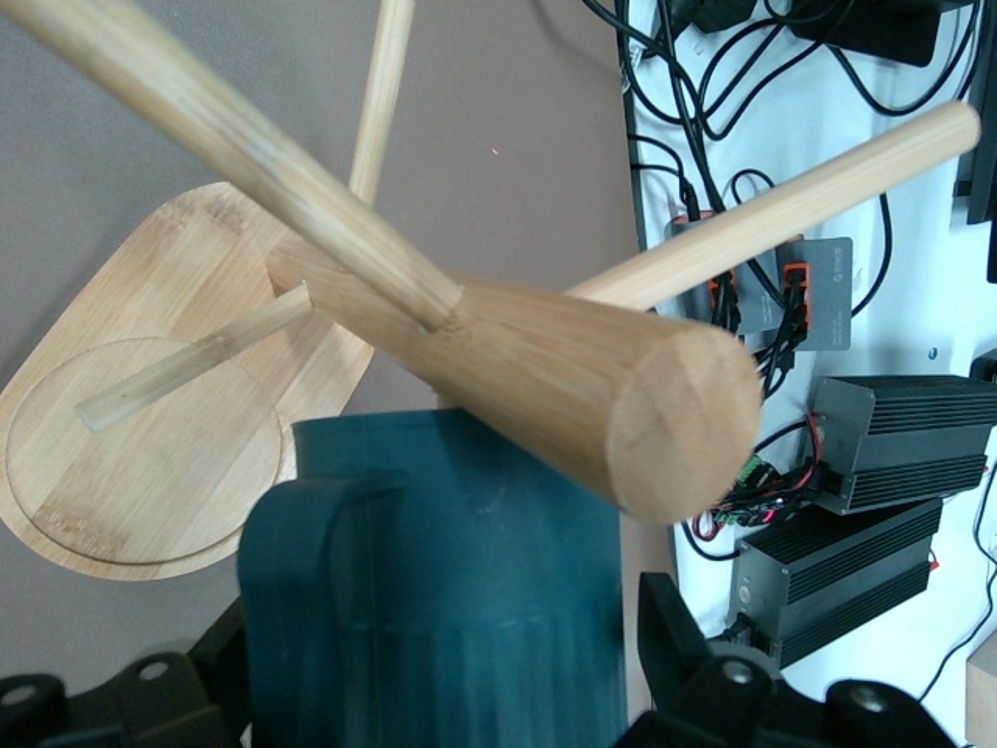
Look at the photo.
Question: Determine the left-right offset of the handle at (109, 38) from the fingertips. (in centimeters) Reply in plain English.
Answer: In the left-right direction, the handle at (109, 38) is displaced from the claw by 3.7 centimeters to the left.

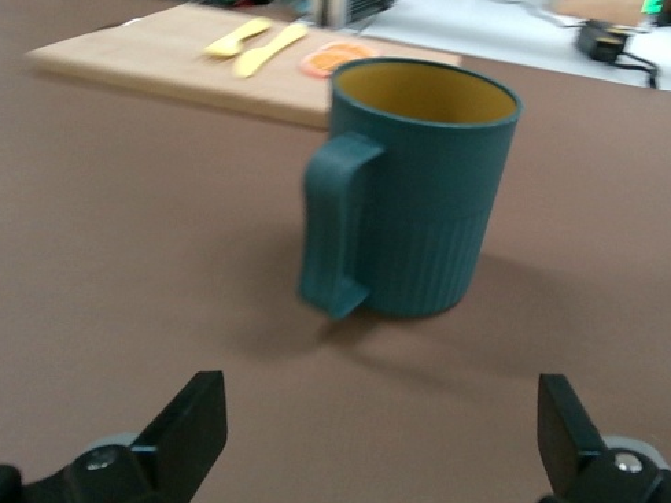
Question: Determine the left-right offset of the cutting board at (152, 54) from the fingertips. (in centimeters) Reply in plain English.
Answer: In the left-right direction, the cutting board at (152, 54) is displaced from the claw by 21.4 centimeters to the left.

